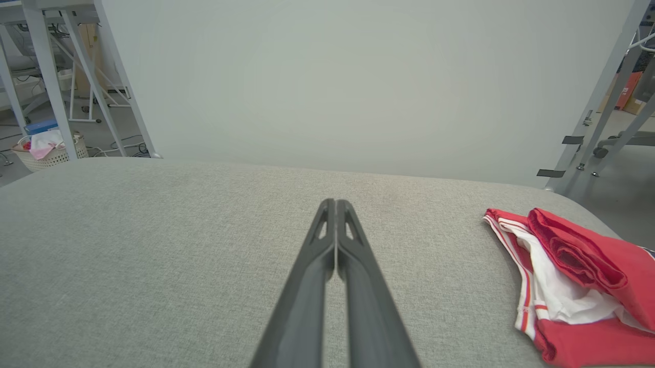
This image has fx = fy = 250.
Is the spot at (86, 65) further back in the scene than the spot at (374, 228)? Write 1 for yes and 0 for no.
1
What's the distance to the spot at (411, 246) from the camera position? Measure in cm.
29.5
the camera and the spot at (201, 215) less than 20 cm apart? Write 1 for yes and 0 for no.
0
How far are the spot at (338, 299) and the spot at (374, 228) from each other? Measure in cm.
11.1
How far is the spot at (411, 246) away from the spot at (181, 346)? Measure in cm.
24.6
From the camera, how far is the spot at (530, 322)? Measure in cm.
20.7
I'm checking: the spot at (181, 346) further than 10 cm from the camera? Write 1 for yes and 0 for no.
1
Estimate the camera's range to the spot at (338, 299). Measure in cm.
23.6
